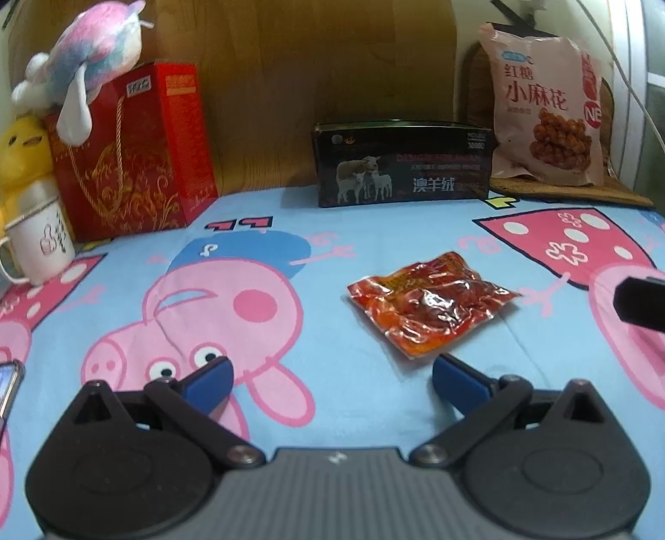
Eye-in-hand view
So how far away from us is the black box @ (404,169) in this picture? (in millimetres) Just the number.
319

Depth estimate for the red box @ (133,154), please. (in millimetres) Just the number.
288

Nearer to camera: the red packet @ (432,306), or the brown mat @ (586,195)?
red packet

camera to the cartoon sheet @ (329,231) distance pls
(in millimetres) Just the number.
280

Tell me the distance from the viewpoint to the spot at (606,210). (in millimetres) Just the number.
297

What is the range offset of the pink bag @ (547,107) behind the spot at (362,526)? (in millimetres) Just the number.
280

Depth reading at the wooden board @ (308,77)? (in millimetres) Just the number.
368

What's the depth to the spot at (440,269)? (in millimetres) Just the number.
202

